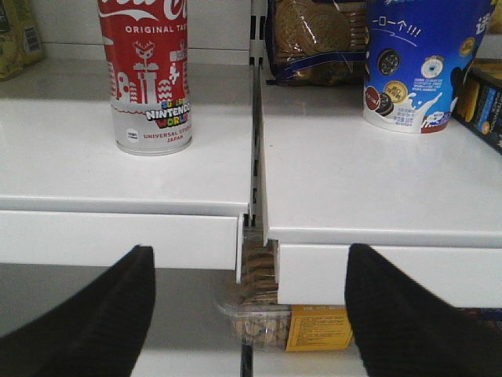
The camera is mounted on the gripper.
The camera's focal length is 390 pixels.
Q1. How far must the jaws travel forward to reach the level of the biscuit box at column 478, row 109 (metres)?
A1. approx. 0.189 metres

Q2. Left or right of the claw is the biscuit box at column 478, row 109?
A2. right

